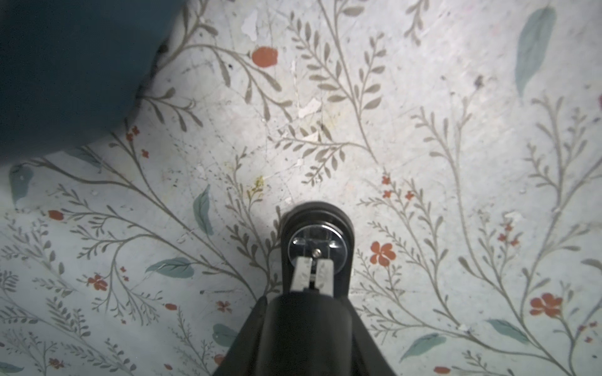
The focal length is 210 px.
Distance from the surface at (179, 150) to the surface at (384, 259) (cm)? Answer in JSON. -> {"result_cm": 12}
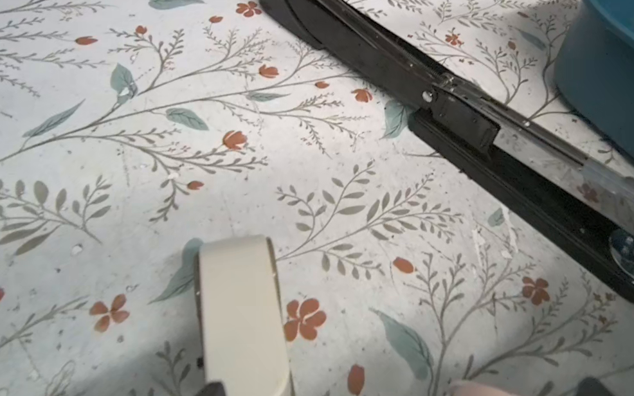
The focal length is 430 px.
Distance from the surface at (478, 98) to the surface at (485, 206) (cm)? Answer in JSON. -> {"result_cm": 6}
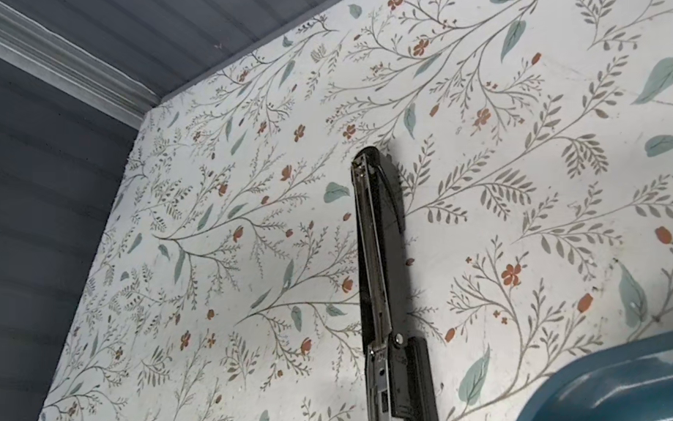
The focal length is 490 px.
Distance from the surface at (542, 83) to the surface at (105, 221) (cm)? Answer in JSON. -> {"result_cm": 71}
